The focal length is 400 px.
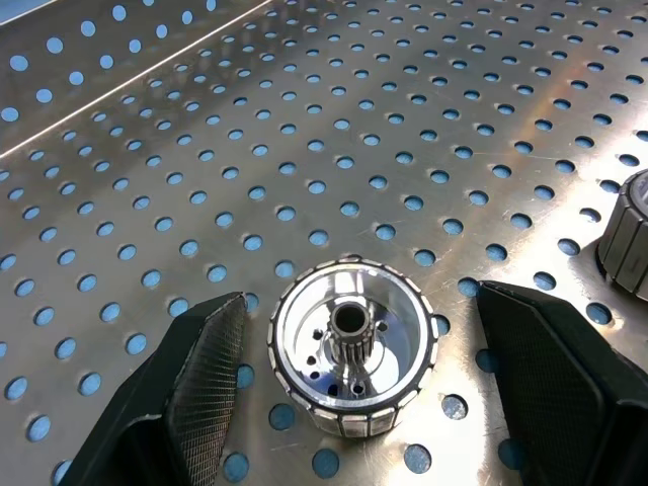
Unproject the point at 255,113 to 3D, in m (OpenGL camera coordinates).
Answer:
(-0.030, 0.057, -0.175)

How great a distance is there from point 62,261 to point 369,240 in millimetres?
105

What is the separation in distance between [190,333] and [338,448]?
4.5cm

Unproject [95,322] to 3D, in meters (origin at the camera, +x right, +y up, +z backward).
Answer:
(-0.070, -0.024, -0.121)

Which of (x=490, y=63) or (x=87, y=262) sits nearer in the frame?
(x=87, y=262)

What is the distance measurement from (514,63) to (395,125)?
0.071 meters

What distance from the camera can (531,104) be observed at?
163mm

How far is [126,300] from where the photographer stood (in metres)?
0.125

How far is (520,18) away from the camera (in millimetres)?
202

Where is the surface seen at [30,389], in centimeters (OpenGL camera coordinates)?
(-8.2, -4.1, -11.0)

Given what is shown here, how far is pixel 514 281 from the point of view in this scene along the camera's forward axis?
0.381 feet

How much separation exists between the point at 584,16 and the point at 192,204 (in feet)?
0.696

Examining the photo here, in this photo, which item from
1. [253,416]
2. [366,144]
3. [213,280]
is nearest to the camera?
[253,416]

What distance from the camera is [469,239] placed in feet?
0.415

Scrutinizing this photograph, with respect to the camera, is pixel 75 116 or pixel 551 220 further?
pixel 75 116

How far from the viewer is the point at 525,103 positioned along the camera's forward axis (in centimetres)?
16.4

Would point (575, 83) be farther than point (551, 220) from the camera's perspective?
Yes

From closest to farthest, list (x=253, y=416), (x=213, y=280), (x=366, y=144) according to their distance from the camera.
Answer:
(x=253, y=416) < (x=213, y=280) < (x=366, y=144)

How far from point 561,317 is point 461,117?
110 mm

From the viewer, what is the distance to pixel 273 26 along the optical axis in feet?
0.707

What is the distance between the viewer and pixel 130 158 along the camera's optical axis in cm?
16.6

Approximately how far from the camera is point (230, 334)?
0.096 metres
